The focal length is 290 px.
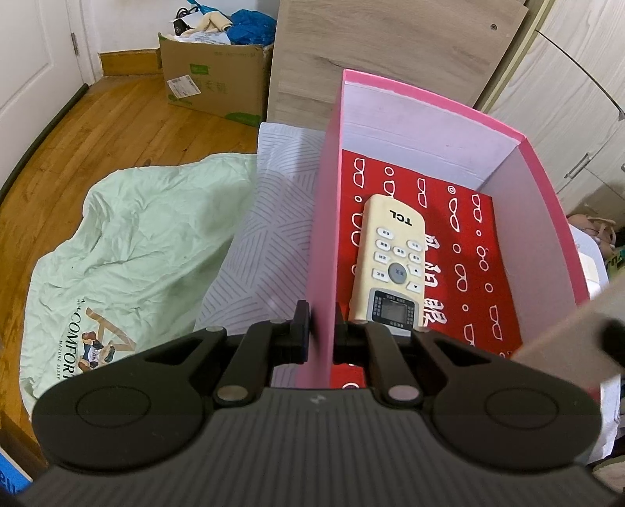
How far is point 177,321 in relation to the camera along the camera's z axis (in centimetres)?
50.2

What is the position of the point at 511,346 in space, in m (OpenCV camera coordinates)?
(0.175, 0.094, 0.204)

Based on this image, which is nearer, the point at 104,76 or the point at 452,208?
the point at 452,208

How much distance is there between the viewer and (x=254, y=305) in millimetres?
209

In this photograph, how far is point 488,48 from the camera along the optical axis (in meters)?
0.398

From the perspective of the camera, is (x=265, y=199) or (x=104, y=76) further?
(x=104, y=76)

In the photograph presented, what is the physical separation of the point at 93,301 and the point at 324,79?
66.0cm

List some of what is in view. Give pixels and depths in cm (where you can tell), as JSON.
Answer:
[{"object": "striped pillow", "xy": [274, 218], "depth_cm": 25.3}, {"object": "pink box", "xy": [324, 218]}, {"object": "cardboard box", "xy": [211, 75], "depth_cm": 64.8}, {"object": "pale green quilt", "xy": [133, 249], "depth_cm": 52.6}, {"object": "cream TCL remote", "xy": [390, 265], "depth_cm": 19.8}]

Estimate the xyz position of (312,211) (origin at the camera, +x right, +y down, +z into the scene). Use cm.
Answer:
(-0.2, -2.6, 25.7)

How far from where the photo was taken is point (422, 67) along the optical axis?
18.85 inches

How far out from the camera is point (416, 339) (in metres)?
0.082

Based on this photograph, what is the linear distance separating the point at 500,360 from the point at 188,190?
2.226ft

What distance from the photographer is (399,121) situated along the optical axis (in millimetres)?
243

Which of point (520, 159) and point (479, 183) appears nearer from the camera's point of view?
point (520, 159)

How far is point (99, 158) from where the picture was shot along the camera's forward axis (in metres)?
0.658

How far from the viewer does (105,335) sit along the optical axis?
0.434 m

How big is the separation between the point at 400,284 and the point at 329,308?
0.330ft

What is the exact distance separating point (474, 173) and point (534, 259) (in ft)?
0.388
